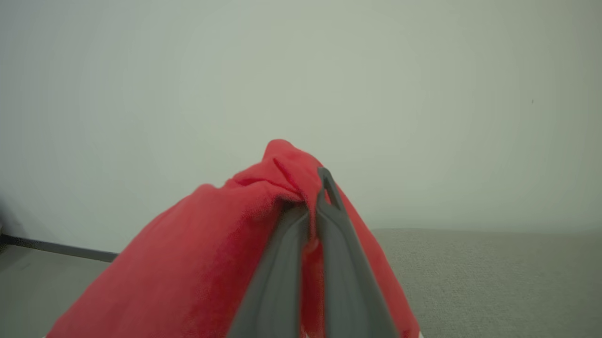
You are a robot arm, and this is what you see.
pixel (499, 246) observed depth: 367 mm
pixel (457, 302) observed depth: 271 mm
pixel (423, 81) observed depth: 433 mm
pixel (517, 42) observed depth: 381 mm
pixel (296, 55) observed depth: 453 mm
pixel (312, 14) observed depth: 421 mm
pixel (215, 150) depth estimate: 569 mm
